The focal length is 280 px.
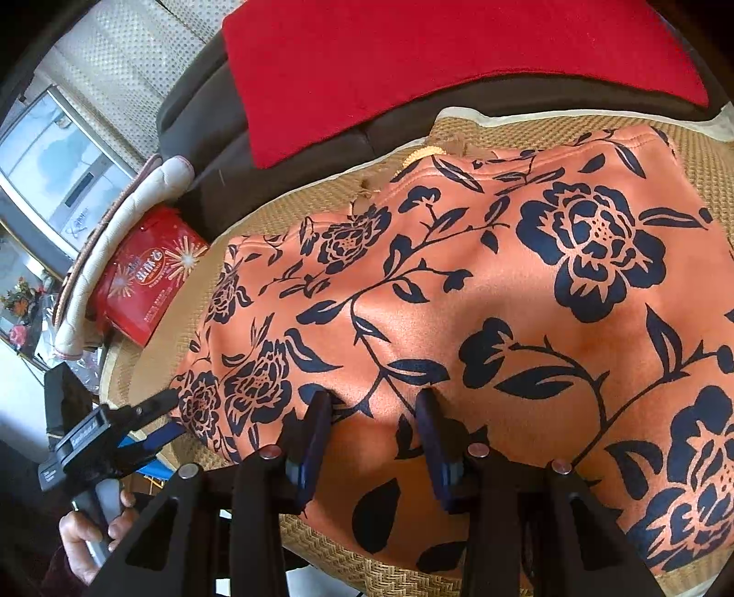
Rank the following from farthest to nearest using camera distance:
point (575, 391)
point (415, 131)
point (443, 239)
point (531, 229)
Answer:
point (415, 131)
point (443, 239)
point (531, 229)
point (575, 391)

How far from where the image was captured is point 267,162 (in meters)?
0.451

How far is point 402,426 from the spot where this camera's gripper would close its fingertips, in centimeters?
2.4

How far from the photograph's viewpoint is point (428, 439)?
0.296 feet

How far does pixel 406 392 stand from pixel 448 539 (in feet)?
0.207

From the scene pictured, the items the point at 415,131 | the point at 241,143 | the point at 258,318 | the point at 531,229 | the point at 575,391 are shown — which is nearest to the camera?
the point at 575,391

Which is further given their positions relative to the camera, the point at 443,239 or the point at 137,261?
the point at 137,261

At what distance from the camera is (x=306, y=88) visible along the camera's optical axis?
35.0 centimetres

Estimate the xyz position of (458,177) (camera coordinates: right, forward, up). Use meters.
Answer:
(0.051, 0.145, 0.085)

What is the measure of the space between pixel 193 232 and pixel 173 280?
14.7cm

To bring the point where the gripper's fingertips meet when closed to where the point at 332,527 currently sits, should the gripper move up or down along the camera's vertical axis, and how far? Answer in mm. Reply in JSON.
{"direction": "down", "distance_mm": 49}

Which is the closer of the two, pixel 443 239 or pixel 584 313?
pixel 584 313

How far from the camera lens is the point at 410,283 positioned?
13.1 centimetres

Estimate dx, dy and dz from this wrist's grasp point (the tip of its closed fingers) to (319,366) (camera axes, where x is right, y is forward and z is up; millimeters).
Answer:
(-26, 6, 15)

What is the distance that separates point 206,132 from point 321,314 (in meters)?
0.704

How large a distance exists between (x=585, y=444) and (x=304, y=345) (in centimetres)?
13.9

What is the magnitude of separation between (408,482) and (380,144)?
435mm

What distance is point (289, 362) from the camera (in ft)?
0.480

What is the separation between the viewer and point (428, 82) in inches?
11.10

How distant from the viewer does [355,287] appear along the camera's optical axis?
0.147 metres

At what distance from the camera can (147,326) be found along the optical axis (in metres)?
0.511

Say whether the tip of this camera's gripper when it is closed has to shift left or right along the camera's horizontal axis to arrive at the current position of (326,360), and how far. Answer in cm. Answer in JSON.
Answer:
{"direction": "left", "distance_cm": 2.2}

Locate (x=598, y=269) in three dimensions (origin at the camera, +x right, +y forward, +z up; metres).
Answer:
(0.095, 0.088, 0.022)

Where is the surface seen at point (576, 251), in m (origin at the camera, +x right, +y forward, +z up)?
(0.088, 0.095, 0.030)

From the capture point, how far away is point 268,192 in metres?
0.489

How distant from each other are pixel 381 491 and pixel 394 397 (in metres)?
0.040

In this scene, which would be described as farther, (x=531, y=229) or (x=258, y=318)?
(x=258, y=318)
